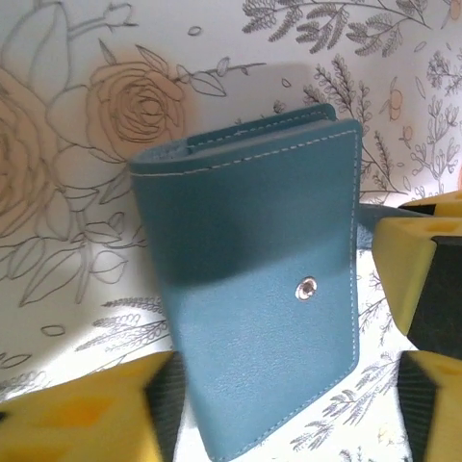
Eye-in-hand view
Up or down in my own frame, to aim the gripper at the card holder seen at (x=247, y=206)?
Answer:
up
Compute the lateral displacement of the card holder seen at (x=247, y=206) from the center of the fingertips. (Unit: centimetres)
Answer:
left by 1.2
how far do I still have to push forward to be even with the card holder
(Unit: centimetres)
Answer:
2.4
